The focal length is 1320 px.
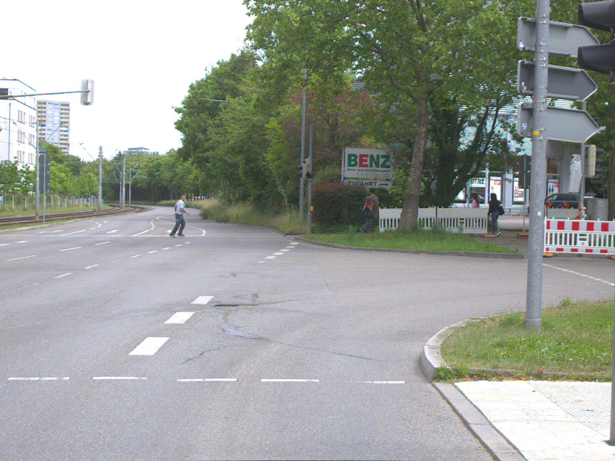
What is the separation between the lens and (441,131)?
52.9 meters

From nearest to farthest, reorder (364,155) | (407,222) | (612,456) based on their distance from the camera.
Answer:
(612,456)
(407,222)
(364,155)

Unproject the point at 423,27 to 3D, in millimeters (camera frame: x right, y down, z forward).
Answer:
(4427, -7729, 50353)

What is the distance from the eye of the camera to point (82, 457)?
310 inches

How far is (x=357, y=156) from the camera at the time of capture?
55.2 m

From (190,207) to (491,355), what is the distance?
4052cm

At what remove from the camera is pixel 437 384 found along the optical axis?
11090 mm

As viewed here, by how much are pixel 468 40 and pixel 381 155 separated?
51.5 feet

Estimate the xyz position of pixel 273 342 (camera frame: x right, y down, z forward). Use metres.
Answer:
(-0.37, 1.20, 14.19)

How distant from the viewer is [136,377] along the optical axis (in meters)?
11.2

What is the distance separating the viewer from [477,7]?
38857 millimetres

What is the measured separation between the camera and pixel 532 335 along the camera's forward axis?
13.6 meters

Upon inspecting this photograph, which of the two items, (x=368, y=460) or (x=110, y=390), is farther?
(x=110, y=390)

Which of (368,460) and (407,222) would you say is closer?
(368,460)

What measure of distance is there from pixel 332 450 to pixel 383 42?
1470 inches

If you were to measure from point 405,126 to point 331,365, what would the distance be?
126 ft

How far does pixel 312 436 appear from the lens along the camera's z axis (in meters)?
8.67

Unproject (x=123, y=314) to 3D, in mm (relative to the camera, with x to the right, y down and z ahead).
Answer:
(-2345, 1055, 16761)

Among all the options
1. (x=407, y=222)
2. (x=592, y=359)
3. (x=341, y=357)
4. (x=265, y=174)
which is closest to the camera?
(x=592, y=359)

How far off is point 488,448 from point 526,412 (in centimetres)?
137

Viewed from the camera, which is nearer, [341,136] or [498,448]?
[498,448]

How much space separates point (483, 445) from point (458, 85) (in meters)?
42.9

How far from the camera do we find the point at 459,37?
4189 cm
